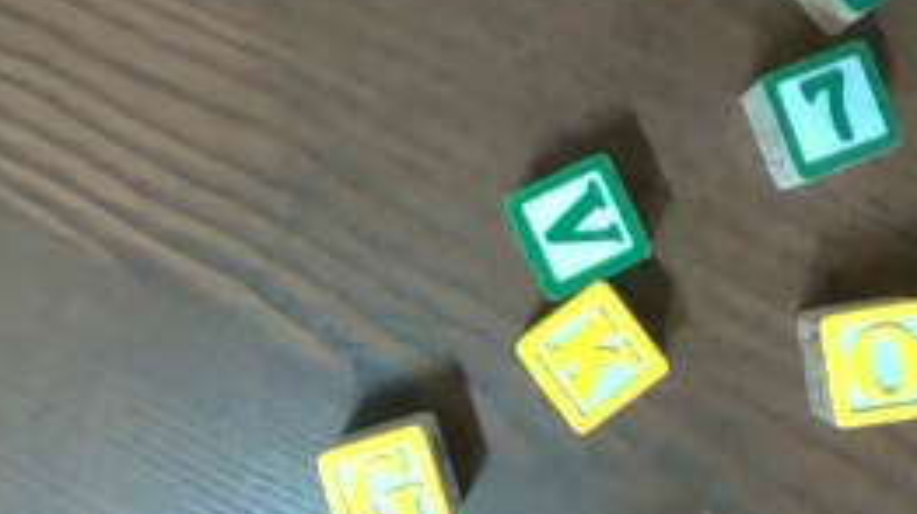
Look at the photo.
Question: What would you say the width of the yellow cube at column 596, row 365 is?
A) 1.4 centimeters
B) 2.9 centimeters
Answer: B)

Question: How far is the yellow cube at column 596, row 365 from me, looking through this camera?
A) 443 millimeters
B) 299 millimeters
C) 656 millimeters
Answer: B)

